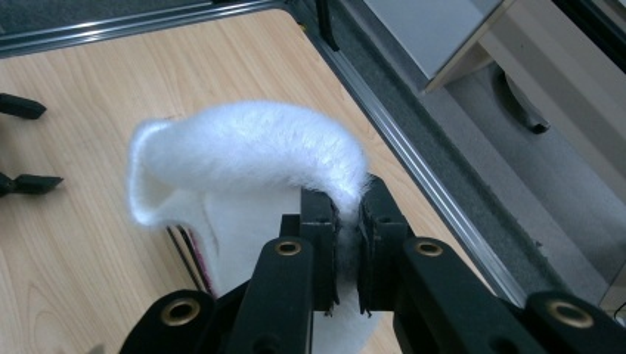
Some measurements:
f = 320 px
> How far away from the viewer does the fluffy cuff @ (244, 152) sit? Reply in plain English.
The range from the camera to the fluffy cuff @ (244, 152) is 114mm.
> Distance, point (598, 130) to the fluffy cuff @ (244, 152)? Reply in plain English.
Measured in 3D, the distance from point (598, 130) to the fluffy cuff @ (244, 152) is 1324mm.
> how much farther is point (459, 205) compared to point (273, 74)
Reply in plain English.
From the viewpoint, point (459, 205) is farther than point (273, 74) by approximately 726mm.
